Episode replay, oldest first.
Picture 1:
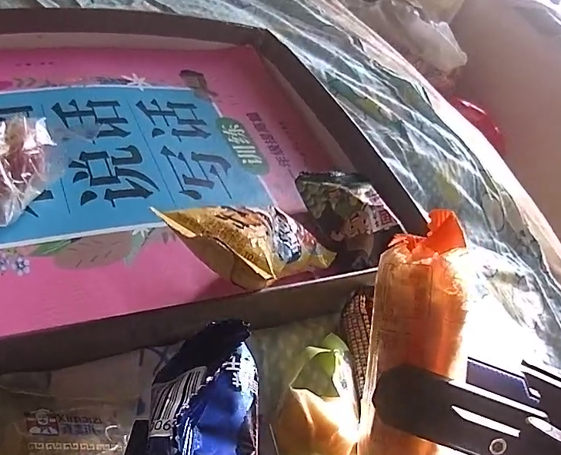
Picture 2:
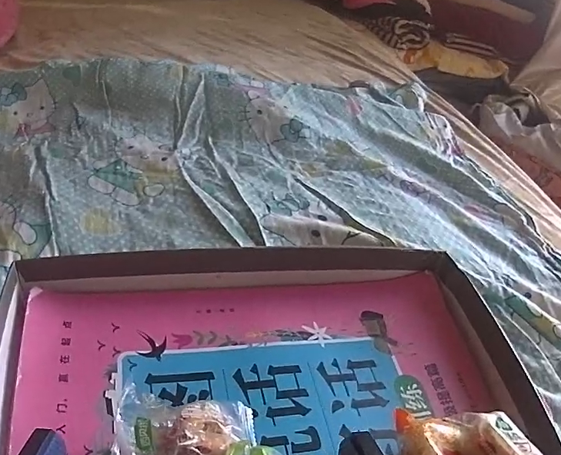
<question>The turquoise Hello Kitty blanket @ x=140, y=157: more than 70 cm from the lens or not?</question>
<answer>No</answer>
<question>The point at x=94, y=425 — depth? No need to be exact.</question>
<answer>21 cm</answer>
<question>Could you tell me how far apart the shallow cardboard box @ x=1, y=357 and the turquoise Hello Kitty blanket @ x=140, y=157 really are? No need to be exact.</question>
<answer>26 cm</answer>
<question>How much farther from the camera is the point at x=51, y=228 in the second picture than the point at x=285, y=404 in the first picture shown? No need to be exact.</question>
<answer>15 cm</answer>
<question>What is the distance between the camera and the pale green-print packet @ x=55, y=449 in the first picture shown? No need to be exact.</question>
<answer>11 cm</answer>
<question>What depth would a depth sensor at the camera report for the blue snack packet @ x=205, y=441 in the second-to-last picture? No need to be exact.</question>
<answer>8 cm</answer>
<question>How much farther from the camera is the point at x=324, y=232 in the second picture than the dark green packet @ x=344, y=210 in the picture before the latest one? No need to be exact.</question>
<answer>13 cm</answer>
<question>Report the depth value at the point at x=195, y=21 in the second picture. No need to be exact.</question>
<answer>104 cm</answer>
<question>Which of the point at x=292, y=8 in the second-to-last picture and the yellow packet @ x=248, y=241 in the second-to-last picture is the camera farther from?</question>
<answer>The point at x=292, y=8 in the second-to-last picture</answer>
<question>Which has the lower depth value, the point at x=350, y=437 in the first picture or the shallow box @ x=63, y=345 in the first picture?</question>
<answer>The shallow box @ x=63, y=345 in the first picture</answer>
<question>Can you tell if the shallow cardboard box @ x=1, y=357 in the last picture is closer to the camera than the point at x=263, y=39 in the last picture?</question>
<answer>Yes</answer>
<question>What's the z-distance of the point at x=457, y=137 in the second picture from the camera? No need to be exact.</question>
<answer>69 cm</answer>
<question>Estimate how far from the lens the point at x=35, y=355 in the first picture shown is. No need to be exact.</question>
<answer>13 cm</answer>
